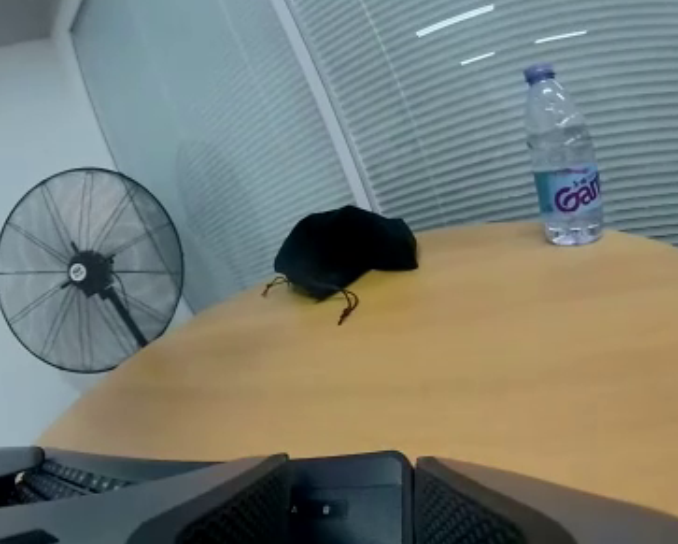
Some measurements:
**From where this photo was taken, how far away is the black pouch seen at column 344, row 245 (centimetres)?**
~40.2 centimetres.

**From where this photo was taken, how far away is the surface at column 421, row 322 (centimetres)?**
~23.4 centimetres.

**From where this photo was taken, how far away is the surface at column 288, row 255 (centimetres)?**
~48.8 centimetres.

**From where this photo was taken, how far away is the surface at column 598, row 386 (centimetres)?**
~10.2 centimetres.

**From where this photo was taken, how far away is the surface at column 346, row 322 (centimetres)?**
~29.3 centimetres.

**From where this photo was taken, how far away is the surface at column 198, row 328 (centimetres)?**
~54.1 centimetres.

